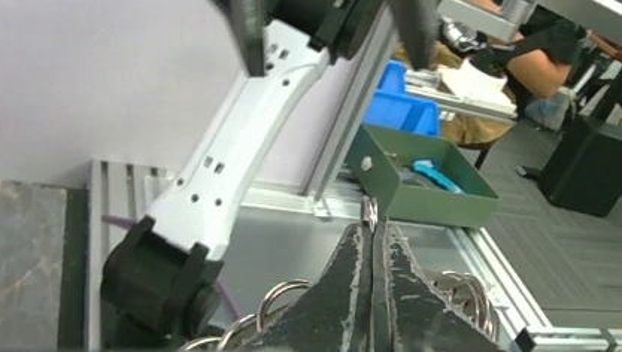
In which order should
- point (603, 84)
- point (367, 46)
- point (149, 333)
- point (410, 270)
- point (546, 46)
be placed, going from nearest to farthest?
point (410, 270) → point (149, 333) → point (367, 46) → point (546, 46) → point (603, 84)

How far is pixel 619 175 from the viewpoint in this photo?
10.244 feet

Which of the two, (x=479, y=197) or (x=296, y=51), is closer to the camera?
(x=296, y=51)

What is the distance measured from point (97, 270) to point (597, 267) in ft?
8.346

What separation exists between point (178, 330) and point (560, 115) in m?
3.907

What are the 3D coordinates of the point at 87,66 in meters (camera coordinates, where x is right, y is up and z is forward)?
(-0.250, 0.125, 0.756)

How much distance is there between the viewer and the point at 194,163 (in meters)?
0.520

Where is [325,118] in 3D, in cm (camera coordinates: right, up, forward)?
(2.2, 7.7, 86.1)

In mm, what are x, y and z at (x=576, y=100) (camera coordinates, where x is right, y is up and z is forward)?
(1695, 481, 3934)

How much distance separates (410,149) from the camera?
42.86 inches

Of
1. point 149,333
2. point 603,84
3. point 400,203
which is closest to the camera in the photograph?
point 149,333

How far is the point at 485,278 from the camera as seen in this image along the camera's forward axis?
35.44 inches

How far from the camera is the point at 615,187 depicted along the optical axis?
3156mm

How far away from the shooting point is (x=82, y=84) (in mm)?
767

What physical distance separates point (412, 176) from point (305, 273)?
323 mm

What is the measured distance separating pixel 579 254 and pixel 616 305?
333 millimetres

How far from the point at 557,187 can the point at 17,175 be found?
281.2 cm

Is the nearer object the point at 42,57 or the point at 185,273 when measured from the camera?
the point at 185,273

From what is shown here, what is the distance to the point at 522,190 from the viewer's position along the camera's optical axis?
3.141 metres

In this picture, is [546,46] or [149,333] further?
[546,46]

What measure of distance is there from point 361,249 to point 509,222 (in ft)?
9.250

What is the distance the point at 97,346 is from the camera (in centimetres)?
59.7

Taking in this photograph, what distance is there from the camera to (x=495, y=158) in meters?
3.388
